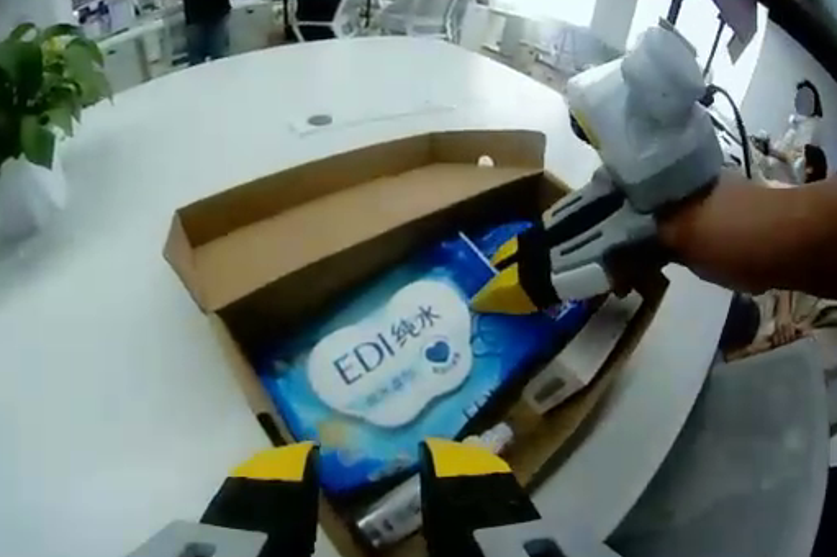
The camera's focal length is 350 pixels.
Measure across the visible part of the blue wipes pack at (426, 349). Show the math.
Physical size ≈ 10.7 cm
Edges: (380, 279), (471, 417)
Size in the image = √((471 - 380)² + (417 - 279)²) = 165 px
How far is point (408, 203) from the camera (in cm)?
25.0
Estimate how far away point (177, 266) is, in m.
0.16
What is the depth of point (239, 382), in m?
0.14
